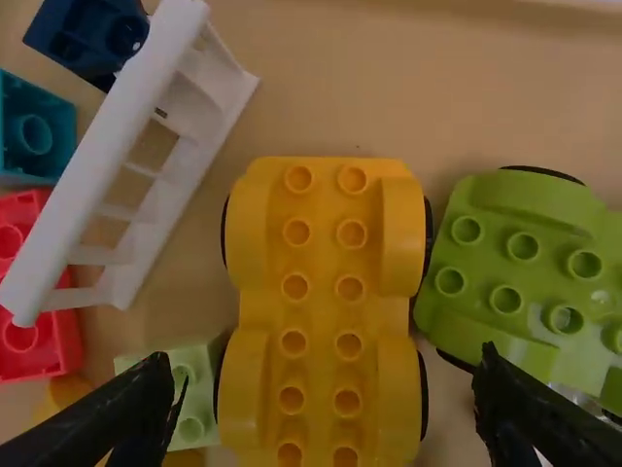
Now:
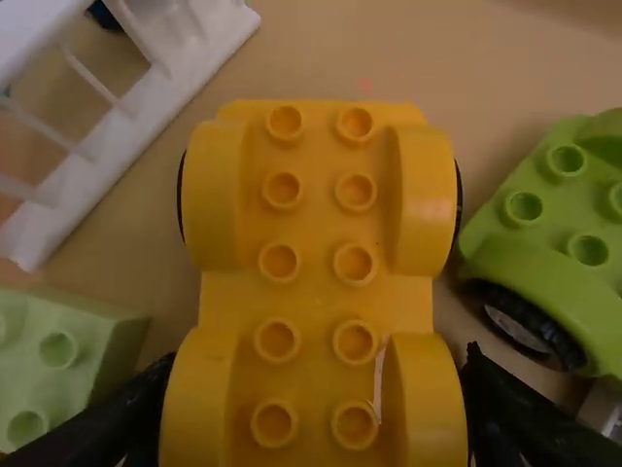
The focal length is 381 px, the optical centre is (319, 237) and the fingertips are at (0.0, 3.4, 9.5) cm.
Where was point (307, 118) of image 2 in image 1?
[316, 176]
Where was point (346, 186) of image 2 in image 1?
[344, 230]
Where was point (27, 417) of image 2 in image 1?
[187, 421]
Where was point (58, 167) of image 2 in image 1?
[125, 234]
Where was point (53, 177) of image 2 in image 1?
[123, 242]
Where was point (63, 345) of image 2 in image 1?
[185, 372]
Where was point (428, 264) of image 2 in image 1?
[404, 287]
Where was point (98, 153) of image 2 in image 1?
[154, 216]
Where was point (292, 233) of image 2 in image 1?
[304, 266]
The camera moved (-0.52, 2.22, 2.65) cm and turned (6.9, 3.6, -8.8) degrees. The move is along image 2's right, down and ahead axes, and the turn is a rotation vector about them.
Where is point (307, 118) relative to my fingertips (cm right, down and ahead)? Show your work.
Same point in image 1: (316, 176)
Lens distortion: small
Without the rotation = (316, 176) rotated by (-6.9, -3.6, 8.8) degrees = (298, 221)
Disparity in y = 221 - 118 = 103 px
Pixels from centre = 221 - 237 = -16 px
Depth = (focal length * move down - pixels from centre * move ahead) / disparity = (381 * 2.22 - (-16) * 2.65) / 103 = (845.82 - (-42.4)) / 103 = 888.22 / 103 = 8.6 cm
Right of the camera = (x - centre x) * depth / focal length = (307 - 319) * 8.6 / 381 = -0.3 cm
Down from the camera = (y - centre y) * depth / focal length = (118 - 237) * 8.6 / 381 = -2.7 cm
Offset = (right, down, depth) - fingertips = (-0.3, -2.7, 8.6) - (0.0, 3.4, 9.5) = (-0.3, -6.1, -0.9) cm
Would the fingertips close on that exact spot? no
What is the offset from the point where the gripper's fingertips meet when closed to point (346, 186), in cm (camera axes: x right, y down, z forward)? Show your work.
Same point in image 1: (344, 230)
Lens distortion: small
Without the rotation = (344, 230) rotated by (-6.9, -3.6, 8.8) degrees = (317, 278)
Disparity in y = 278 - 186 = 92 px
Pixels from centre = 278 - 237 = 41 px
Depth = (focal length * move down - pixels from centre * move ahead) / disparity = (381 * 2.22 - 41 * 2.65) / 92 = (845.82 - 108.65) / 92 = 737.17 / 92 = 8.0 cm
Right of the camera = (x - centre x) * depth / focal length = (346 - 319) * 8.0 / 381 = 0.6 cm
Down from the camera = (y - centre y) * depth / focal length = (186 - 237) * 8.0 / 381 = -1.1 cm
Offset = (right, down, depth) - fingertips = (0.6, -1.1, 8.0) - (0.0, 3.4, 9.5) = (0.6, -4.5, -1.5) cm
Would the fingertips close on that exact spot? no
